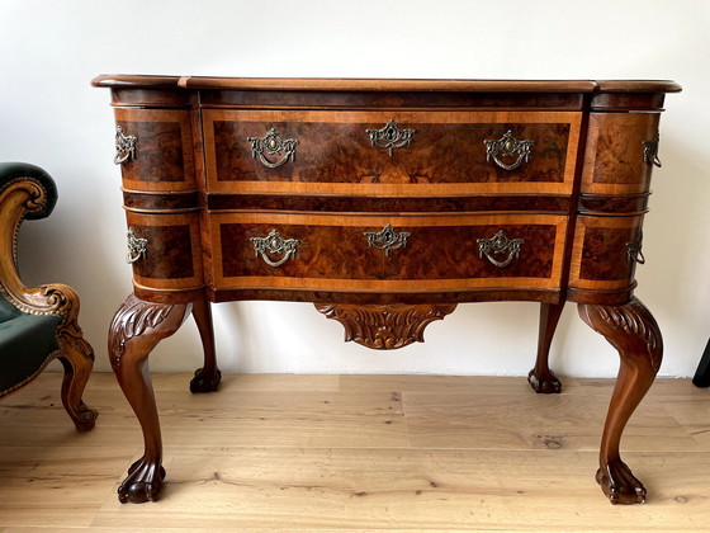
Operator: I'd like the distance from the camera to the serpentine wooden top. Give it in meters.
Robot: 1.42 m
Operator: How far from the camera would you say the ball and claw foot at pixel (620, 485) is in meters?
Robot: 1.69 m
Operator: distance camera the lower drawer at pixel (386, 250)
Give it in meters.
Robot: 1.54 m
